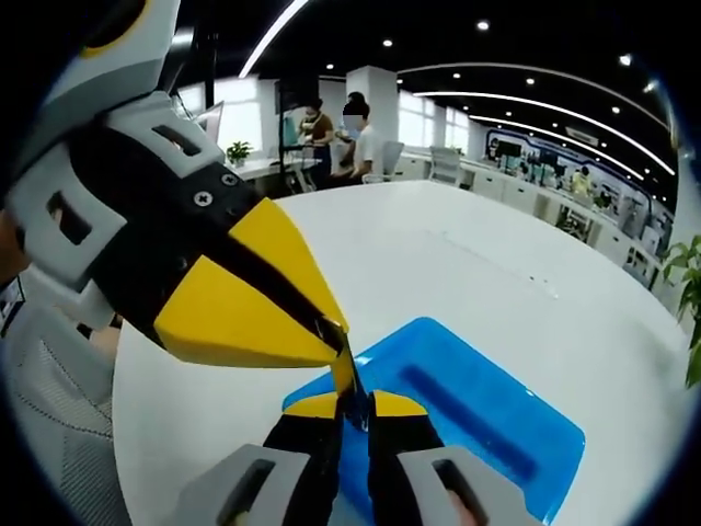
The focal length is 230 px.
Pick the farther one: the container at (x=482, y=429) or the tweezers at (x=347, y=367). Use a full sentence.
Comparing the tweezers at (x=347, y=367) and the container at (x=482, y=429), the more distant object is the container.
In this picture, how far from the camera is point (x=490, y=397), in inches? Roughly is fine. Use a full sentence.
Seen from the camera, point (x=490, y=397) lies at a depth of 5 in.
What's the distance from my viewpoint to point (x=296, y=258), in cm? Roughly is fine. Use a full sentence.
The camera is separated from point (x=296, y=258) by 6 cm.
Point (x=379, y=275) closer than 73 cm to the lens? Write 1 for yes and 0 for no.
1
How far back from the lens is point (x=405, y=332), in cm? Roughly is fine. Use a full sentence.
The distance between the lens and point (x=405, y=332) is 16 cm.
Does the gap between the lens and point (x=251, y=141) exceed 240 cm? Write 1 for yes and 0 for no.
1
